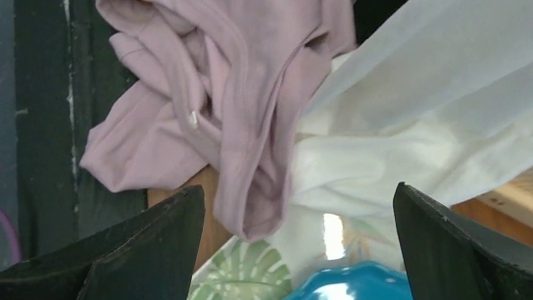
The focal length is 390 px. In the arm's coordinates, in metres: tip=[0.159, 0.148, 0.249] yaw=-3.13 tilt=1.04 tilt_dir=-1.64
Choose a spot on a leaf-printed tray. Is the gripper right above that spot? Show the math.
Leaf-printed tray: pixel (236, 288)
Where the gripper would land: (269, 202)
Error right in the picture ≈ -0.029 m
Error up in the picture ≈ -0.081 m
Picture right, in the arm's axes = (cos(yaw), sin(yaw)) = (cos(-3.13), sin(-3.13)) = (-1.000, -0.012)
Picture up, in the arm's axes = (-sin(yaw), cos(yaw)) = (0.012, -1.000)
Move = error right × picture right + error up × picture up = -0.029 × (-1.000, -0.012) + (-0.081) × (0.012, -1.000) = (0.028, 0.081) m
Target = tip + move = (0.159, 0.148) + (0.028, 0.081) = (0.187, 0.229) m
Distance to move = √(0.028² + 0.081²) = 0.086 m
Lined up (within 0.02 m)? 0.086 ≥ 0.02, so no
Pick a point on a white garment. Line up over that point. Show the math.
White garment: pixel (482, 77)
Where the gripper would land: (269, 202)
Error right in the picture ≈ 0.092 m
Error up in the picture ≈ 0.057 m
Picture right, in the arm's axes = (cos(yaw), sin(yaw)) = (cos(-3.13), sin(-3.13)) = (-1.000, -0.012)
Picture up, in the arm's axes = (-sin(yaw), cos(yaw)) = (0.012, -1.000)
Move = error right × picture right + error up × picture up = 0.092 × (-1.000, -0.012) + 0.057 × (0.012, -1.000) = (-0.091, -0.058) m
Target = tip + move = (0.159, 0.148) + (-0.091, -0.058) = (0.068, 0.090) m
Distance to move = √((-0.091)² + (-0.058)²) = 0.108 m
Already lined up (within 0.02 m)? 0.108 ≥ 0.02, so no
